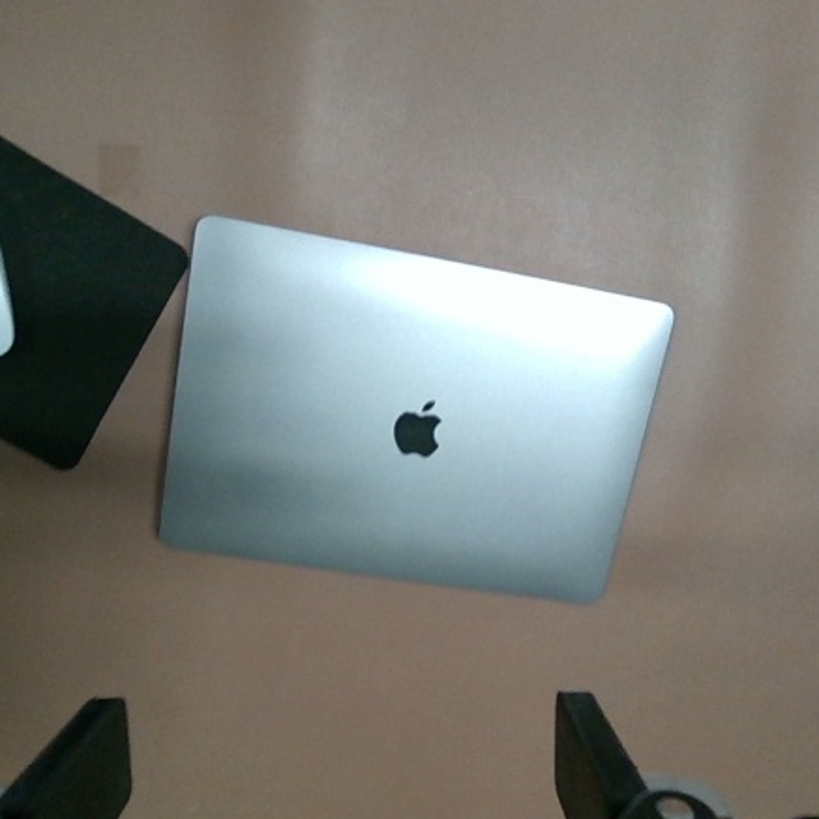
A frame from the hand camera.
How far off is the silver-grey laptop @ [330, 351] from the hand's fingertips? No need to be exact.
12 in

